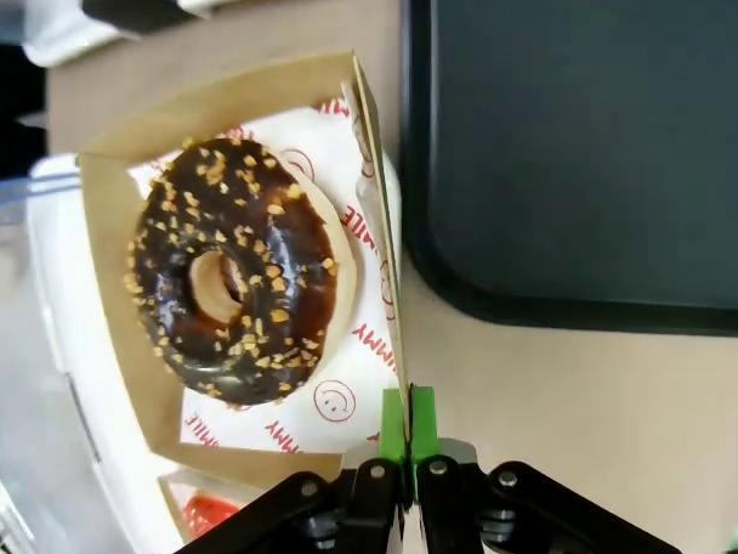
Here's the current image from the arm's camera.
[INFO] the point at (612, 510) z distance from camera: 261 millimeters
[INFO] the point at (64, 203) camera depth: 297 millimeters
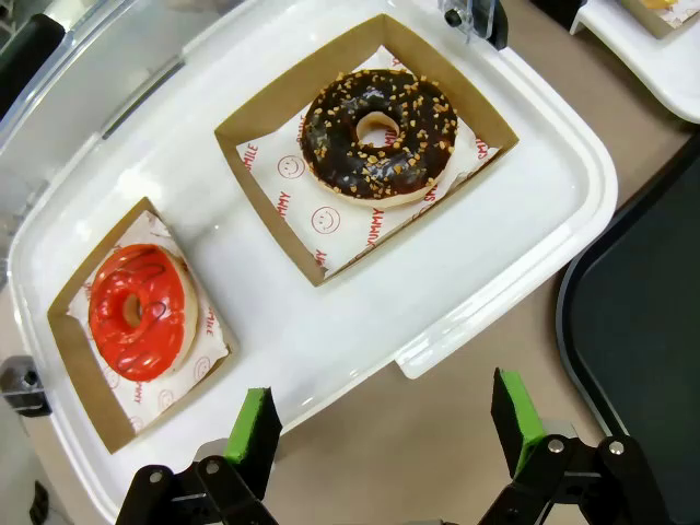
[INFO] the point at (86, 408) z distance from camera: 245 millimeters
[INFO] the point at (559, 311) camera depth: 221 millimeters
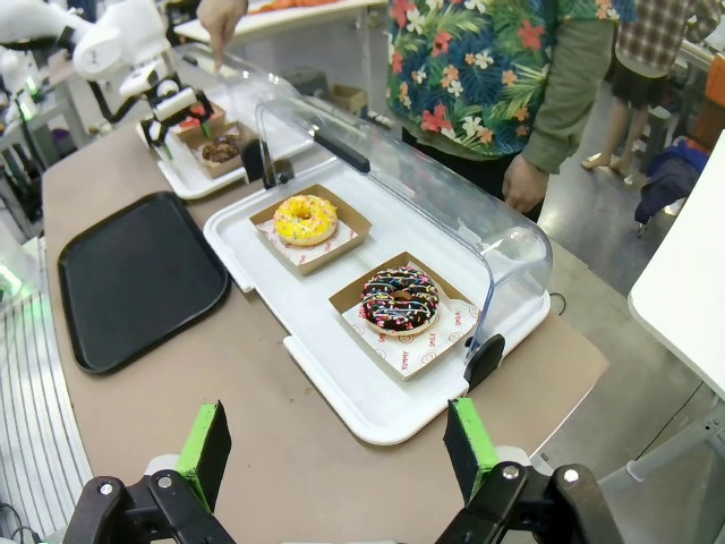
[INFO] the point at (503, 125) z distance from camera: 632 millimeters
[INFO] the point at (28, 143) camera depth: 1883 millimeters
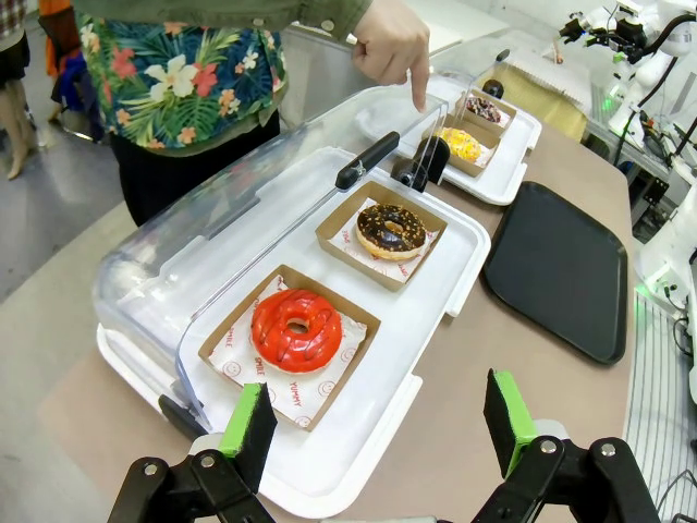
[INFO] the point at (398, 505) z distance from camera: 332 millimeters
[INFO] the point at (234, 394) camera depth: 366 millimeters
